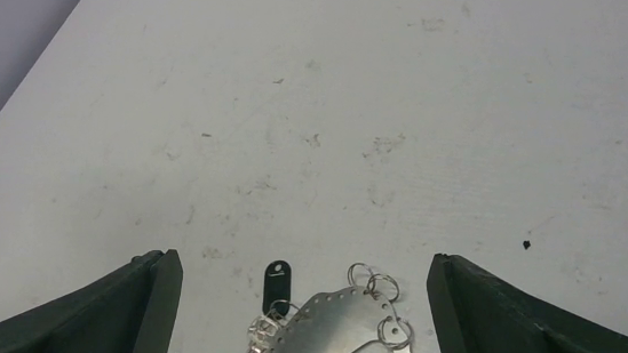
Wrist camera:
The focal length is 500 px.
Question: The key near x=278, y=281, relative to the gripper: left side or right side?
Answer: Left!

Question: 29 cm forward along the gripper axis — would that still leave it short of the key near x=278, y=281? (Y/N)
Answer: N

